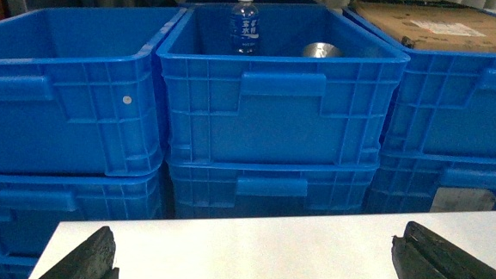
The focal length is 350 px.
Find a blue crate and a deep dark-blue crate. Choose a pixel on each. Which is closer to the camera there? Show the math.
Blue crate: pixel (277, 107), depth ~ 45.1 cm
Deep dark-blue crate: pixel (407, 182), depth ~ 55.6 cm
Compare the depths: 45.1 < 55.6
Closer to the camera: blue crate
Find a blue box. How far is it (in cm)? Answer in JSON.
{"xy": [9, 214], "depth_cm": 49.8}
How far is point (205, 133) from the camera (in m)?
0.476
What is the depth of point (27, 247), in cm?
54.2
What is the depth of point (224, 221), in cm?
46.9
